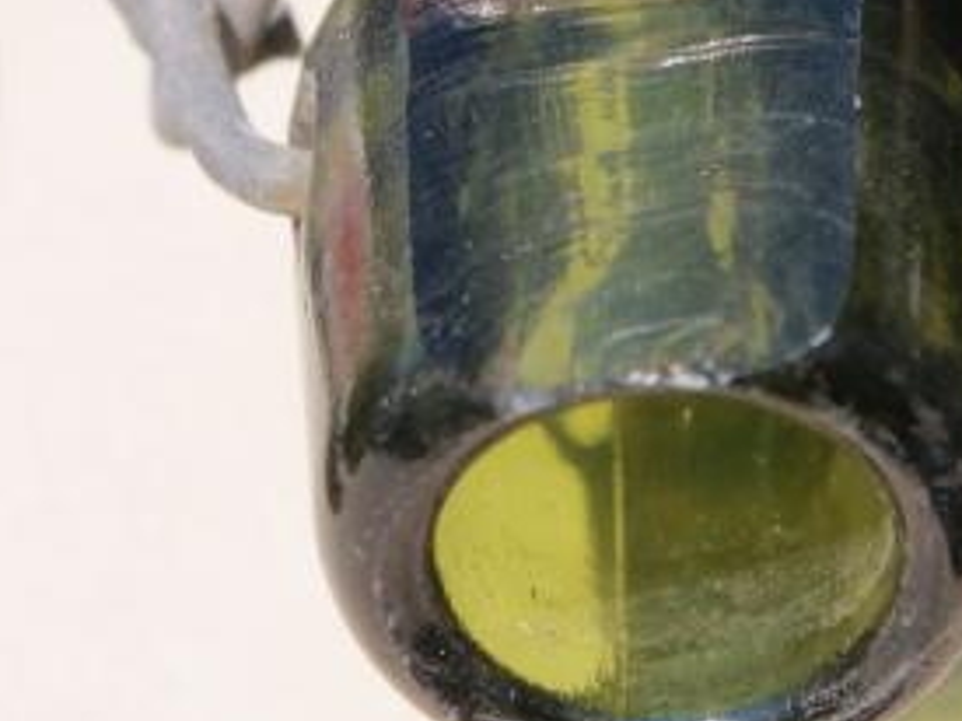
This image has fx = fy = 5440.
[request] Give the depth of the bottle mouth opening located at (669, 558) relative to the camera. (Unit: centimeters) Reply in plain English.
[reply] The camera is 20.6 cm from the bottle mouth opening located at (669, 558).
